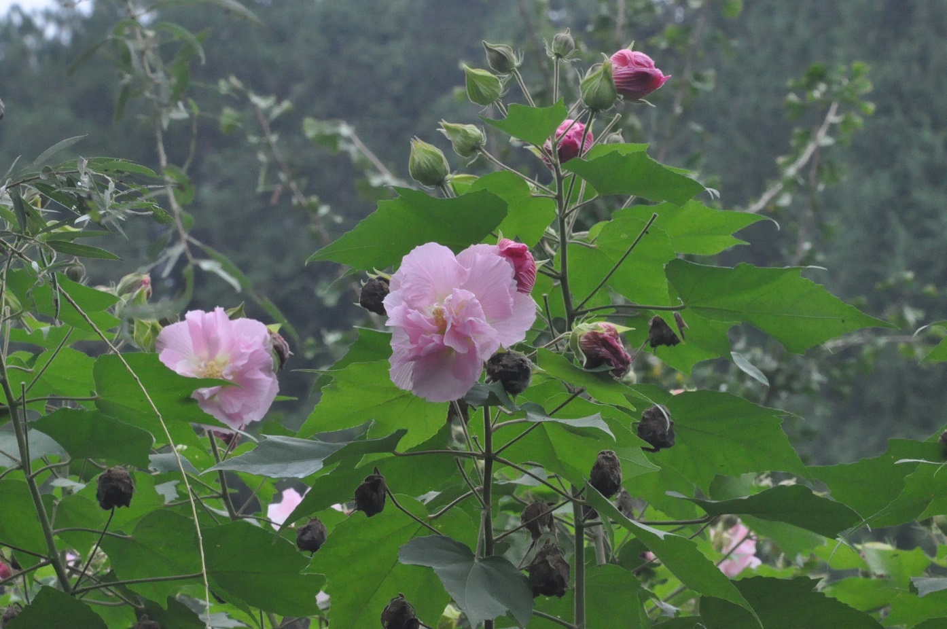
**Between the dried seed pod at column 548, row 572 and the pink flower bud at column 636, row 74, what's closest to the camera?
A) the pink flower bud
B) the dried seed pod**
B

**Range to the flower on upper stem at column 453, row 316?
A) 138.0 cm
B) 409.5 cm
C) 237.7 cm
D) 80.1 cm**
D

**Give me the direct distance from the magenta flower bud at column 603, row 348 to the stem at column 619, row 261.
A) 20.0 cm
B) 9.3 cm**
B

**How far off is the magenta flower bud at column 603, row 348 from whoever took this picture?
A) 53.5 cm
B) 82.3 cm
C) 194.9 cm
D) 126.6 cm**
B

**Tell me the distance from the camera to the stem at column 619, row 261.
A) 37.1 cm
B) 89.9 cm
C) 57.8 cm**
B

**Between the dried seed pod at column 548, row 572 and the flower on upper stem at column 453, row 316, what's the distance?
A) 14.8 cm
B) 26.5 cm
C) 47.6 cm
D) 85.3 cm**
A

